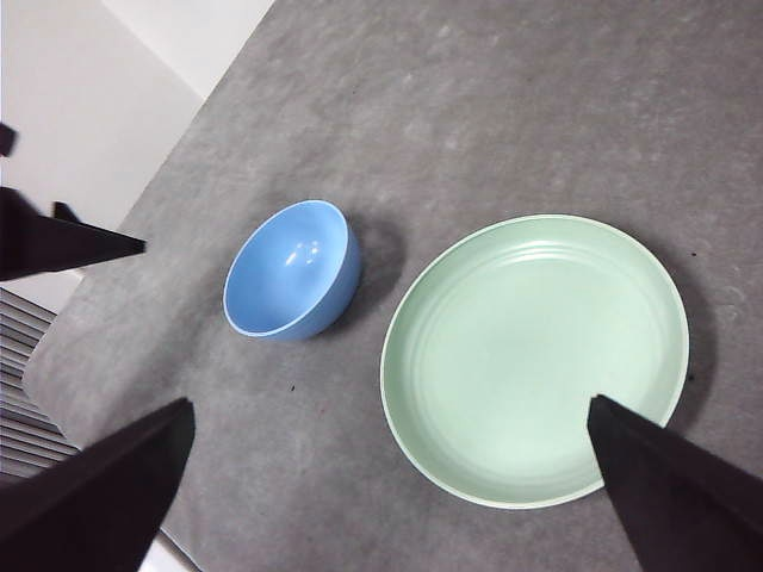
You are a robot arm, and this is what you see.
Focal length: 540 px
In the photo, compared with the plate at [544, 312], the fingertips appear lower.
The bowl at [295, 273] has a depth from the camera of 0.518 meters.
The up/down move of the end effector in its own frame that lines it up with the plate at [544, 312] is 0.080 meters down.
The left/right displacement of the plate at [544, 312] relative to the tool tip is 0.105 meters right.
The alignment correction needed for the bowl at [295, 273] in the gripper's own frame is 0.093 meters left and 0.105 meters down.
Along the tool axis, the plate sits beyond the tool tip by 0.234 meters.
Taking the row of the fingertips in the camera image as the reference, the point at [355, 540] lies below it.
